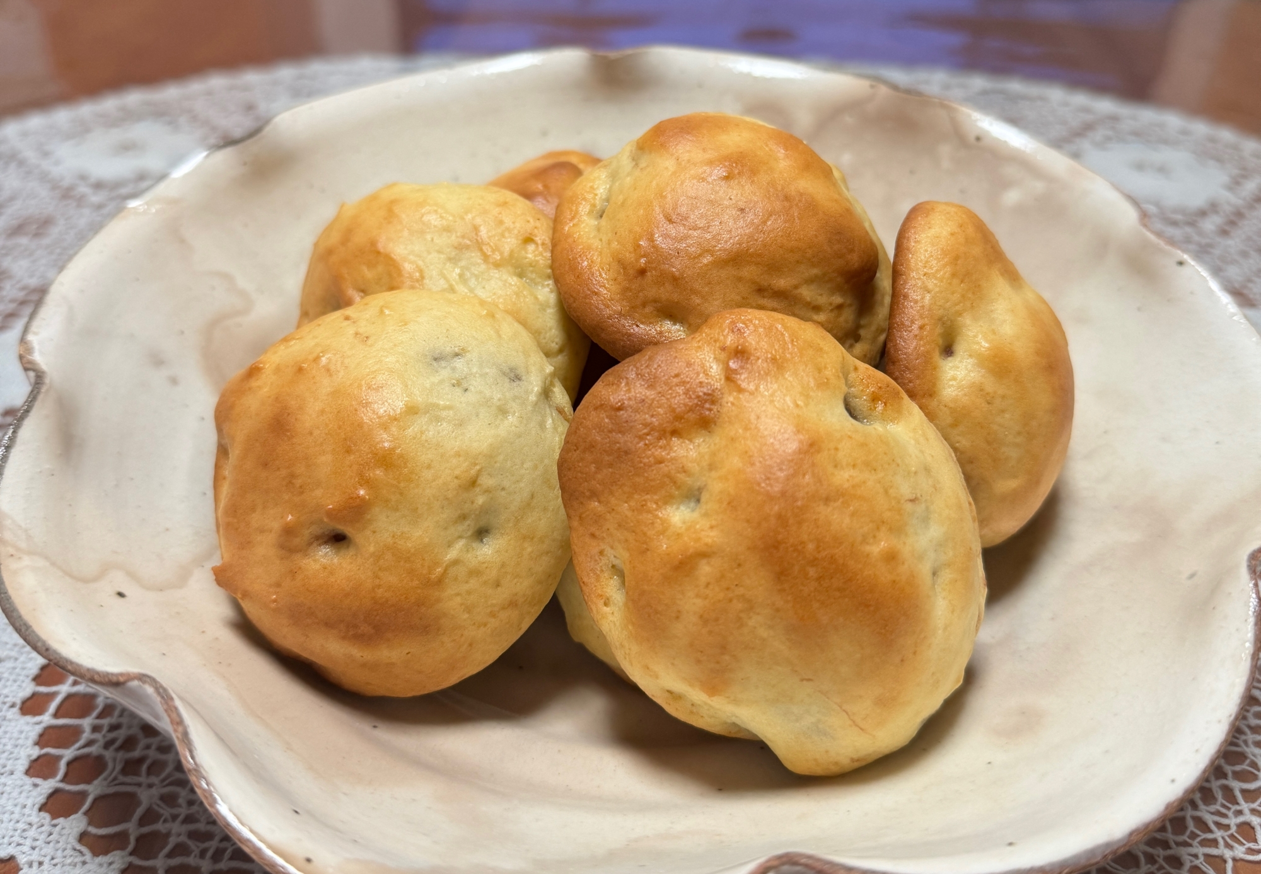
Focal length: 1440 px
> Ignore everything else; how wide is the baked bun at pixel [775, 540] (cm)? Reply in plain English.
7.5 centimetres
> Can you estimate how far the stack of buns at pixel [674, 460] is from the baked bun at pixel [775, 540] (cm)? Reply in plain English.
Straight line: 2.1 centimetres.
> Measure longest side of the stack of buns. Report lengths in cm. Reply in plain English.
Looks like 14.6 centimetres.
